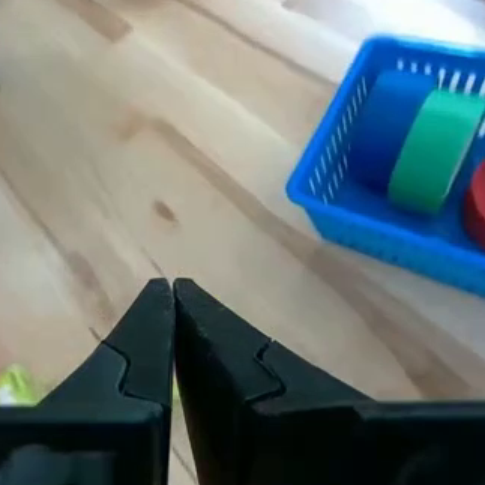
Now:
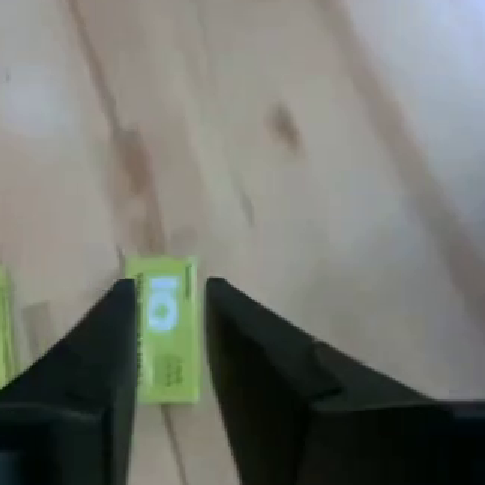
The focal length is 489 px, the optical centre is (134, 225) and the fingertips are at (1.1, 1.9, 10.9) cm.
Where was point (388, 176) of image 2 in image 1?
[233, 214]
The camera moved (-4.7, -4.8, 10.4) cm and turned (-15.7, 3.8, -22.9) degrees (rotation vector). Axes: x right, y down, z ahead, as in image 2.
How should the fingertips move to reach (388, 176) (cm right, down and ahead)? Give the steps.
In image 1: (233, 214)
Lens distortion: small
Without the rotation = (233, 214) rotated by (15.7, -3.8, 22.9) degrees = (226, 115)
Shift in x = 226 − 388 = -162 px
Pixels from centre = 226 − 134 = 92 px
Depth = (focal length × move right − pixels from centre × move ahead) / shift = (489 × (-4.7) − 92 × 10.4) / (-162) = (-2298.3 − 956.8) / (-162) = -3255.1 / (-162) = 20.1 cm
Right of the camera = (x − centre x) × depth / focal length = (388 − 134) × 20.1 / 489 = 10.4 cm
Down from the camera = (y − centre y) × depth / focal length = (176 − 225) × 20.1 / 489 = -2.0 cm
From the fingertips = (right, down, depth) − fingertips = (10.4, -2.0, 20.1) − (1.1, 1.9, 10.9) = (9.3, -3.9, 9.2) cm
Between the fingers? no
